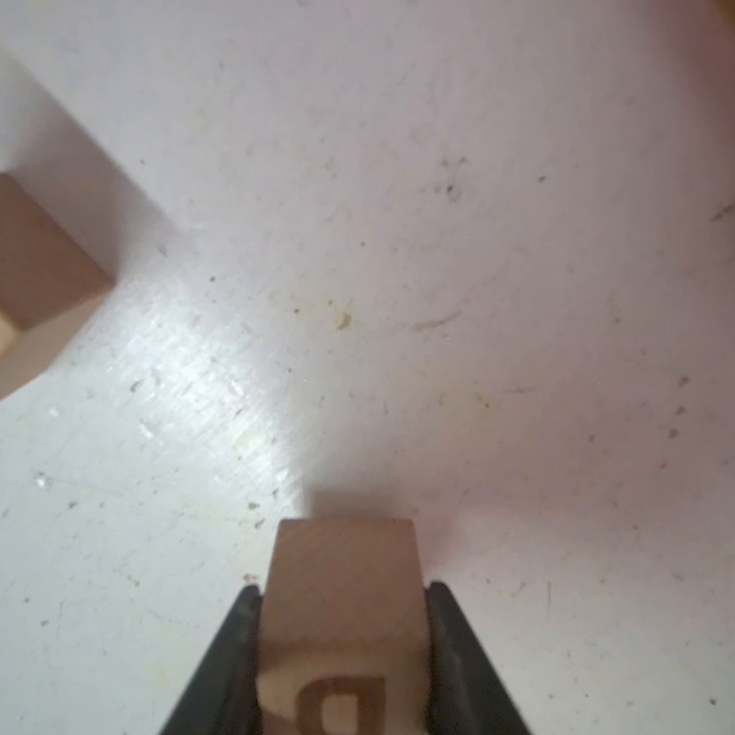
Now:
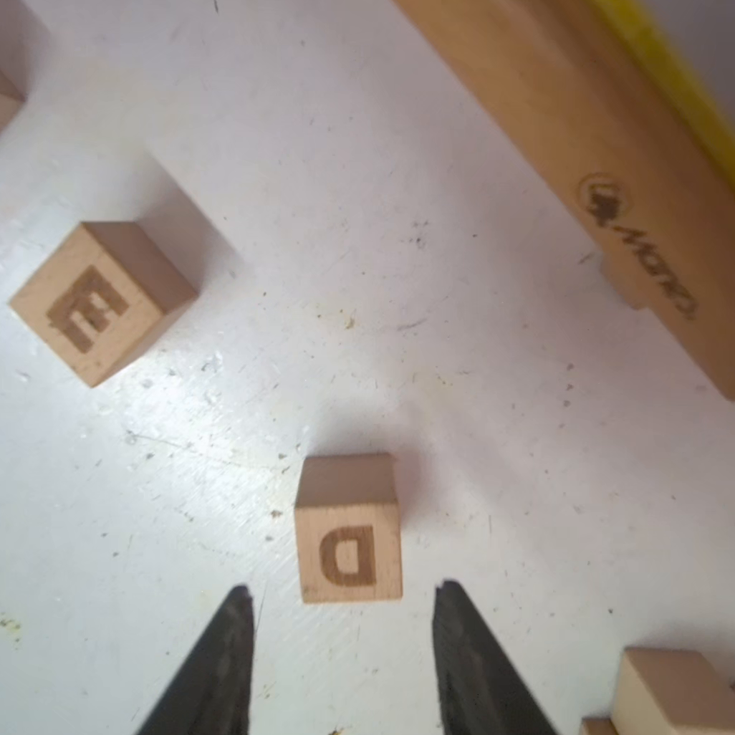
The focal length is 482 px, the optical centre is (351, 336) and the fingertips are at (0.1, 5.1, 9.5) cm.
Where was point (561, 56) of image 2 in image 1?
out of view
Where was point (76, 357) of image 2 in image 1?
out of view
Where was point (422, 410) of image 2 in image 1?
[453, 445]
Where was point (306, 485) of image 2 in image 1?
[282, 571]
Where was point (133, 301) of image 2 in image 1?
out of view
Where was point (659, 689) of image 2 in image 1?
out of view
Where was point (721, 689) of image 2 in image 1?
out of view
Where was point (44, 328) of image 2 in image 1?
out of view
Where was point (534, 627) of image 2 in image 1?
[604, 718]
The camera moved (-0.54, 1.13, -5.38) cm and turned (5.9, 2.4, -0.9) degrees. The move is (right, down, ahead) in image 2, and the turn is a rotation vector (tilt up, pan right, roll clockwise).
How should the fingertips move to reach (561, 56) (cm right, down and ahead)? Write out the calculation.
Same point in image 1: out of view, so can't triangulate
Depth by eye ~ 9.0 cm
Right of the camera ~ 4.0 cm
Down from the camera ~ -4.9 cm
Offset = (right, down, depth) - fingertips = (4.0, -4.9, 9.0) - (0.1, 5.1, 9.5) = (3.9, -10.0, -0.5) cm
If I closed now, would that point be between the fingertips? no
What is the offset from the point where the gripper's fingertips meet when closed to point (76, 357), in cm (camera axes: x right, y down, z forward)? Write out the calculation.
Same point in image 1: out of view, so can't triangulate
Depth by eye ~ 12.8 cm
Right of the camera = (x - centre x) * depth / focal length = (76 - 351) * 12.8 / 482 = -7.3 cm
Down from the camera = (y - centre y) * depth / focal length = (357 - 336) * 12.8 / 482 = 0.6 cm
Offset = (right, down, depth) - fingertips = (-7.3, 0.6, 12.8) - (0.1, 5.1, 9.5) = (-7.4, -4.5, 3.3) cm
If I closed now, would that point be between the fingertips? no
